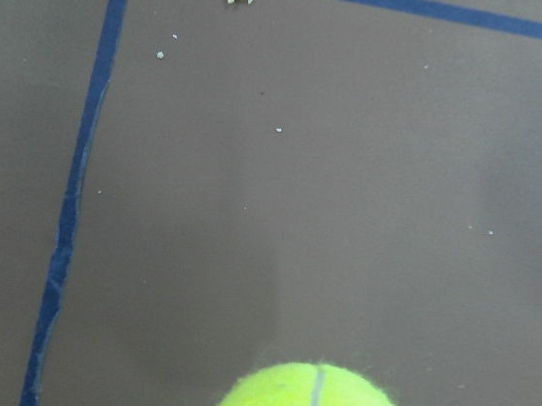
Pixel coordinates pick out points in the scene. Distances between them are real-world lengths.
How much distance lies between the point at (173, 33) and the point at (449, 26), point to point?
15 centimetres.
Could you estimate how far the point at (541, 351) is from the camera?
24 centimetres.
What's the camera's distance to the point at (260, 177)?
24 centimetres.
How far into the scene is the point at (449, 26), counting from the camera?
26 centimetres.
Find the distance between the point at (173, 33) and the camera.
25 centimetres.
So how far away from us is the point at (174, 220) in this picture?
23 centimetres.
